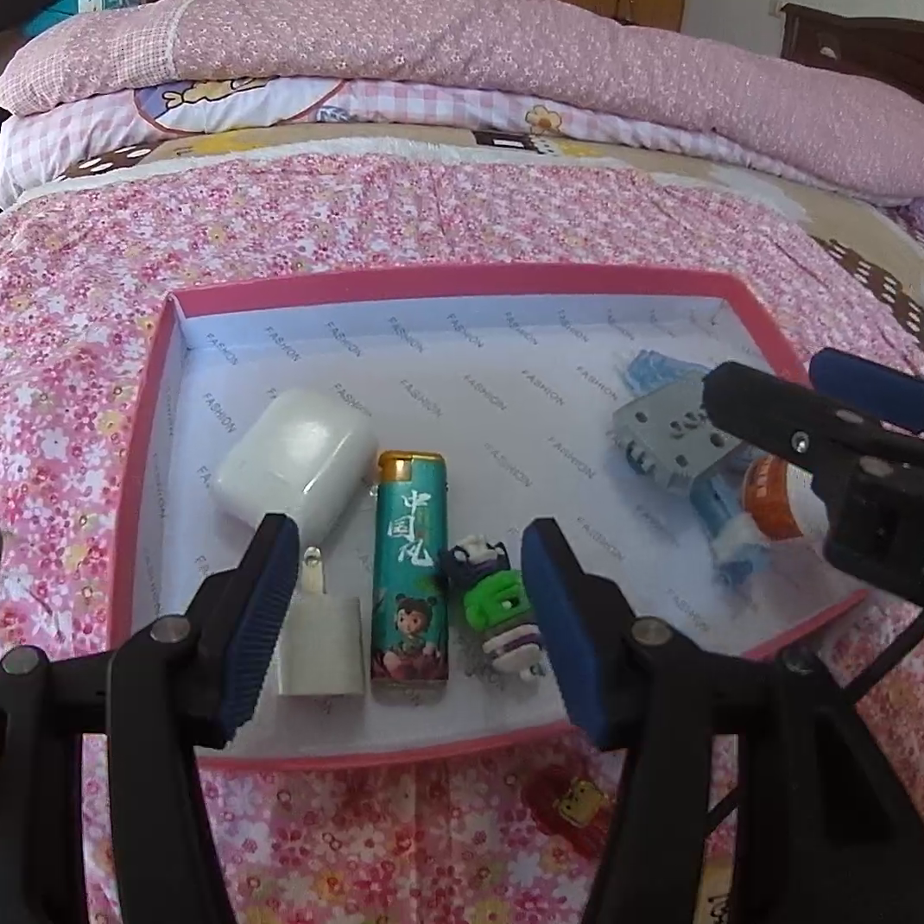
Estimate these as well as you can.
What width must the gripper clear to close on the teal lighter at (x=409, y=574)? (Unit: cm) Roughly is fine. 2 cm.
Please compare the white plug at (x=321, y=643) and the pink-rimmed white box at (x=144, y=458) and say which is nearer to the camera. The white plug.
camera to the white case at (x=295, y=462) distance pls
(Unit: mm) 165 mm.
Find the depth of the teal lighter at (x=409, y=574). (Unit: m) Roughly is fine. 0.15 m.
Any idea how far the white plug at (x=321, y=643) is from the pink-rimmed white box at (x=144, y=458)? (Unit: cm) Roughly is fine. 9 cm.
